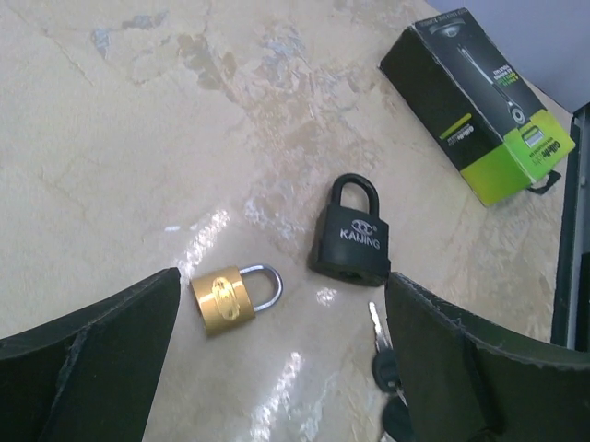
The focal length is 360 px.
Input: True or false: from the camera, it is false that the brass padlock at pixel (226, 308) is right of the key at pixel (383, 366)?
Output: true
Input: The left gripper takes the green box at pixel (477, 108) and the right gripper takes the black padlock at pixel (351, 241), both held across their width. Which gripper is opened further, right arm or left arm?
Output: left arm
Input: At the same range, which of the green box at pixel (477, 108) or the brass padlock at pixel (226, 308) would return fewer points to a depth camera?
Output: the brass padlock
Input: To drag the black padlock at pixel (351, 241) away from the brass padlock at pixel (226, 308), should I pull it rightward in the picture?
Output: yes
